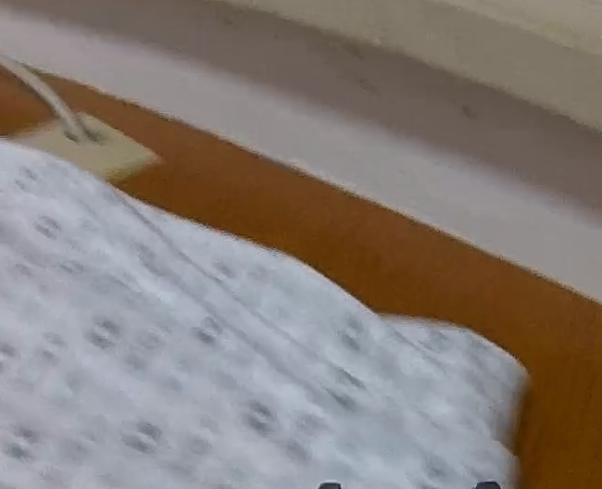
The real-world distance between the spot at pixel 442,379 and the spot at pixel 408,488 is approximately 1.6 inches.
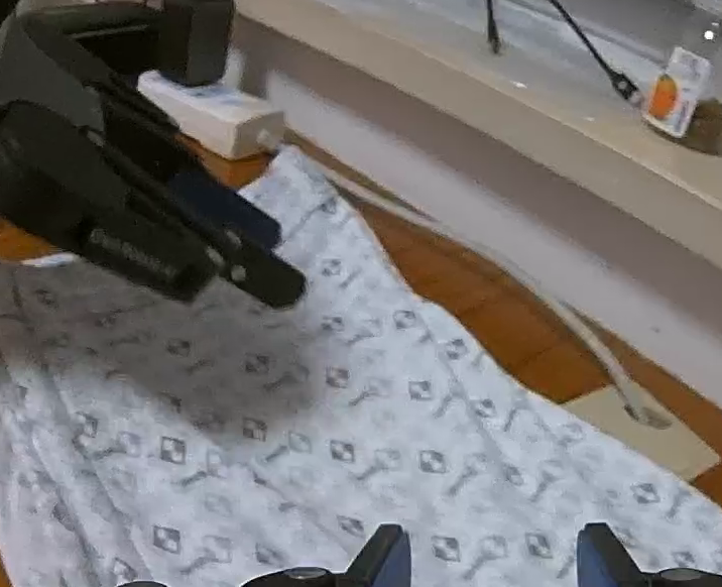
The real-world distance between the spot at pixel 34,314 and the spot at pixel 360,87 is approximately 11.7 inches.
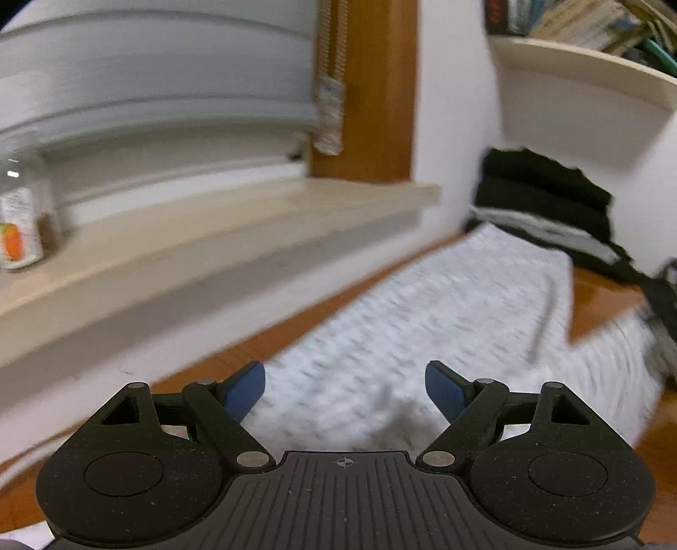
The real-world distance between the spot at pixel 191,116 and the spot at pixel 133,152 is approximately 2.4 inches.
